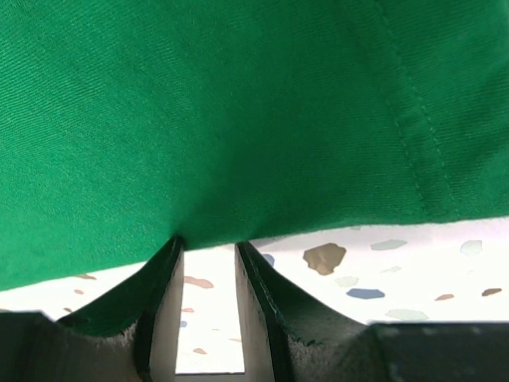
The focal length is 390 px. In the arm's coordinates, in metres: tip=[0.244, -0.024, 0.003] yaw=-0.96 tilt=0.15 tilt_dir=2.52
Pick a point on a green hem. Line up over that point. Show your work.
Green hem: at (285, 154)
Going straight down, the gripper lands at: (208, 245)
Gap right in the picture ≈ 0.021 m
Gap up in the picture ≈ 0.058 m
Picture right, in the arm's axes = (cos(yaw), sin(yaw)) = (cos(-0.96), sin(-0.96)) = (0.574, -0.819)
Picture up, in the arm's axes = (-sin(yaw), cos(yaw)) = (0.819, 0.574)
Move = gap right · picture right + gap up · picture up = 0.021 · (0.574, -0.819) + 0.058 · (0.819, 0.574) = (0.060, 0.016) m
New position = tip + move = (0.244, -0.024) + (0.060, 0.016) = (0.304, -0.008) m
Length of the move = √(0.060² + 0.016²) = 0.062 m
Lined up before the move (within 0.02 m)? 0.062 ≥ 0.02, so no
